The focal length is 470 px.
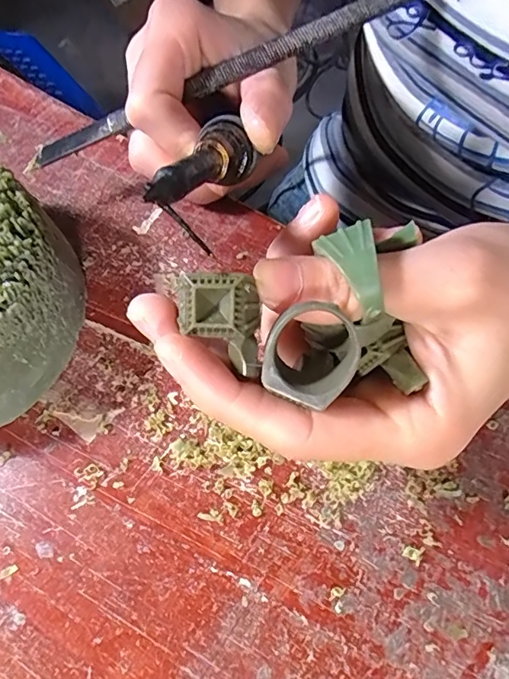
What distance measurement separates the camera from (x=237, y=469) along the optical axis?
166 mm

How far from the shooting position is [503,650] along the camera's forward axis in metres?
0.148

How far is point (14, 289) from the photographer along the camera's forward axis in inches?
5.81

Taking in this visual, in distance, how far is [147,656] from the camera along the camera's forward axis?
0.139 m

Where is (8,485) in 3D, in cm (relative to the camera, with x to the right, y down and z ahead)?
(-8.9, 5.3, 15.8)

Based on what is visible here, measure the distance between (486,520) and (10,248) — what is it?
0.609 ft

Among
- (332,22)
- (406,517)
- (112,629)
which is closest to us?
(112,629)

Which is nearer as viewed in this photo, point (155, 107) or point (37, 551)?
point (37, 551)

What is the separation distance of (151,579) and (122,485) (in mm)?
33

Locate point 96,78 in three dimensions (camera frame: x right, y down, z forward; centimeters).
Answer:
(-47.2, -76.7, 139.6)

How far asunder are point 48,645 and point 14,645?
11mm

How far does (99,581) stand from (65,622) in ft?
0.051

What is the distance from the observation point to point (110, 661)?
0.138 meters

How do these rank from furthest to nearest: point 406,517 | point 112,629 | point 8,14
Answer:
point 8,14, point 406,517, point 112,629

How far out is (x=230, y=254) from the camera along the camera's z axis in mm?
206

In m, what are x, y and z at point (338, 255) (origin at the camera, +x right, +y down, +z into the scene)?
(0.021, -0.021, 0.124)

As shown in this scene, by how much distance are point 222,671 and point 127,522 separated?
0.055 metres

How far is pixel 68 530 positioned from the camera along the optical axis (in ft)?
0.504

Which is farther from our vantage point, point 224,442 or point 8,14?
point 8,14

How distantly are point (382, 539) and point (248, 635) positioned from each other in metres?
0.055

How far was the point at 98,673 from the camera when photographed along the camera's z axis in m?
0.136

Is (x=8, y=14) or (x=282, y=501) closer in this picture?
(x=282, y=501)

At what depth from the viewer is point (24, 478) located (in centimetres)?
16.0
